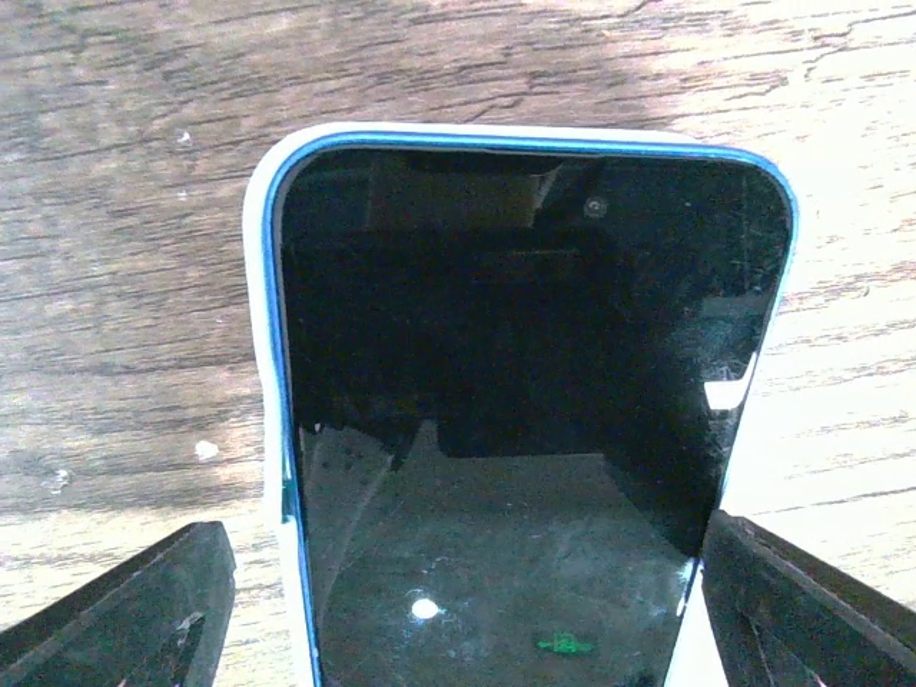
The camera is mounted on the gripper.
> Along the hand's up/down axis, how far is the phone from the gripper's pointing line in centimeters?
4 up
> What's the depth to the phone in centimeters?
8
